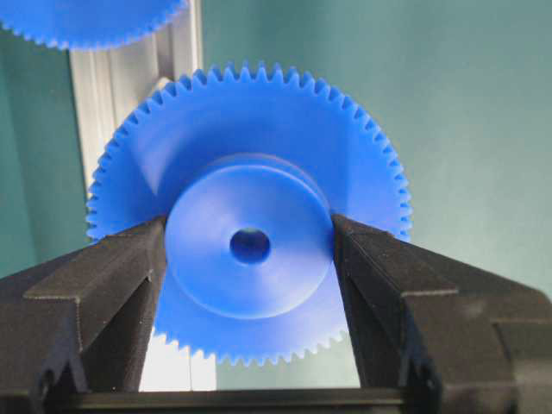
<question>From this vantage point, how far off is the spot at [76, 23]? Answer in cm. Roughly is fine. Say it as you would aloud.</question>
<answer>twenty-four centimetres</answer>
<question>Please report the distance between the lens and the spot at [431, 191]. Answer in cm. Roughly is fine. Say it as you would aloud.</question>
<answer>thirty-two centimetres</answer>
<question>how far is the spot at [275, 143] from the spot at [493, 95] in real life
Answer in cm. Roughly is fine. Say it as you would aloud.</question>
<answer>nineteen centimetres</answer>
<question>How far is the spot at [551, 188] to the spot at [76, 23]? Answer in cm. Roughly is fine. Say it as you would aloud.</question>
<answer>twenty-seven centimetres</answer>
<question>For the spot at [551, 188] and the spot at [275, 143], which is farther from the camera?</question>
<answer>the spot at [551, 188]</answer>
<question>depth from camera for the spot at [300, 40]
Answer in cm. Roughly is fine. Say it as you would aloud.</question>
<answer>twenty-nine centimetres</answer>
